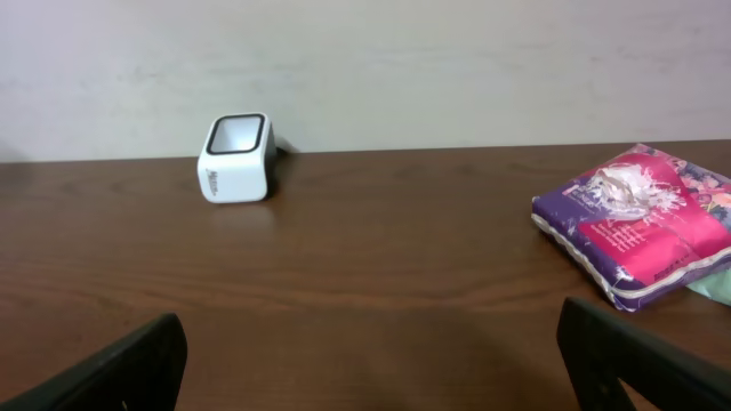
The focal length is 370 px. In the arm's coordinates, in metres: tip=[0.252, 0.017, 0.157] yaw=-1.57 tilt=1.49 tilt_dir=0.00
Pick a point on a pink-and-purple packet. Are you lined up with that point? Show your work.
Pink-and-purple packet: pixel (637, 216)
Spot straight below the gripper: below the image
Error right in the image ≈ 0.216 m
Error up in the image ≈ 0.188 m
Image right, in the arm's axes = (cos(yaw), sin(yaw)) = (cos(-1.57), sin(-1.57)) = (0.001, -1.000)
Image up, in the arm's axes = (-sin(yaw), cos(yaw)) = (1.000, 0.001)
Move = error right × image right + error up × image up = 0.216 × (0.001, -1.000) + 0.188 × (1.000, 0.001) = (0.188, -0.216) m
Goal = tip + move = (0.252, 0.017) + (0.188, -0.216) = (0.440, -0.199) m
Length of the move = √(0.188² + (-0.216)²) = 0.286 m
Lined up (within 0.02 m)? 0.286 ≥ 0.02, so no
